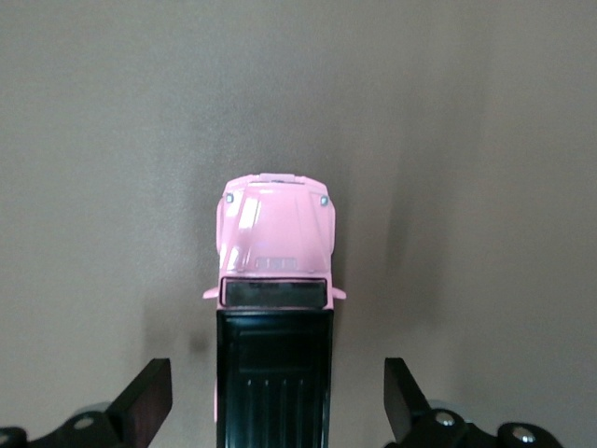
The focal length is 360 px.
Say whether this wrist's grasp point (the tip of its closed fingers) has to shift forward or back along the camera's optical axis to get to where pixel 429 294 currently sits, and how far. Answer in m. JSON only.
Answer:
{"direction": "forward", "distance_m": 0.026}

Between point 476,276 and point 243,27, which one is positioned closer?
point 243,27

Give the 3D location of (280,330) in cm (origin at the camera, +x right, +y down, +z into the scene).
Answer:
(-0.8, 3.8, 13.4)

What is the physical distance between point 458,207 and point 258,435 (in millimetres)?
142

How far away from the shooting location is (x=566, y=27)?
18.5 centimetres

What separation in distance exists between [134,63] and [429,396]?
8.85 inches

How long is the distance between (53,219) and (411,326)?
0.185 meters

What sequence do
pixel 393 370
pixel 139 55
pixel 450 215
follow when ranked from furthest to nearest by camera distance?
pixel 450 215 → pixel 139 55 → pixel 393 370

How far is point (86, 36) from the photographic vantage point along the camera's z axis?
164 millimetres

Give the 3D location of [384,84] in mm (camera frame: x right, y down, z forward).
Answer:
(41, -71, 178)

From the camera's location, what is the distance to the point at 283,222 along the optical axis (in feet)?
0.478

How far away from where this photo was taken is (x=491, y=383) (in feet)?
0.648

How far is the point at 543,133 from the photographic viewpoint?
18.8cm

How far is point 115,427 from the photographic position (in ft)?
0.362

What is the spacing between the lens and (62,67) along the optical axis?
16.4cm

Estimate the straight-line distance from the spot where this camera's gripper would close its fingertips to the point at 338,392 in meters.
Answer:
0.046

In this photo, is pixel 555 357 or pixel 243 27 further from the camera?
pixel 555 357

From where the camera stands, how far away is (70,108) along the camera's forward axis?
0.166 metres

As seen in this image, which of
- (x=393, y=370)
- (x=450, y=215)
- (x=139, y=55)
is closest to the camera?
(x=393, y=370)

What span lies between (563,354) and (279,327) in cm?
17.2

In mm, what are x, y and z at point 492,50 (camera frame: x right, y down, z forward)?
(97, -90, 182)

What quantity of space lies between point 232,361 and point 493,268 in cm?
14.4

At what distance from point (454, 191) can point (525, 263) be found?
0.057m

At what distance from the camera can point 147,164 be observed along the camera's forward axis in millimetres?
171

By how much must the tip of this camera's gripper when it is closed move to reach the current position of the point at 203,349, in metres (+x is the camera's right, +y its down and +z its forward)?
(-0.039, -0.001, 0.017)

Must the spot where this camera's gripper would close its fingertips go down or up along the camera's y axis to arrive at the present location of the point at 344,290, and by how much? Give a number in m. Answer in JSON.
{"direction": "up", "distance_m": 0.030}
